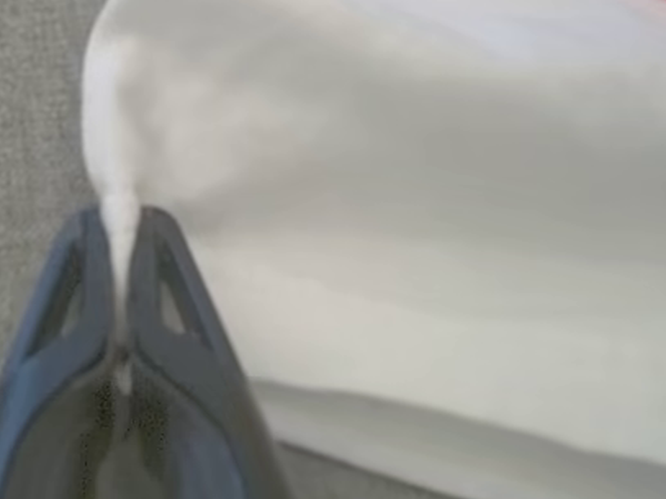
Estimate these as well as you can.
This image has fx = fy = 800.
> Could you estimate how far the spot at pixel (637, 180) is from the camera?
0.127 m
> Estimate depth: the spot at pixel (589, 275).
0.129 m
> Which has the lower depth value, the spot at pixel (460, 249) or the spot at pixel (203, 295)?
the spot at pixel (203, 295)
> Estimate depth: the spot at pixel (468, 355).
0.120 m
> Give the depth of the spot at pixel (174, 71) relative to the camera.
0.113 m
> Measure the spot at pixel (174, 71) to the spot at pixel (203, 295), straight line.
0.039 m
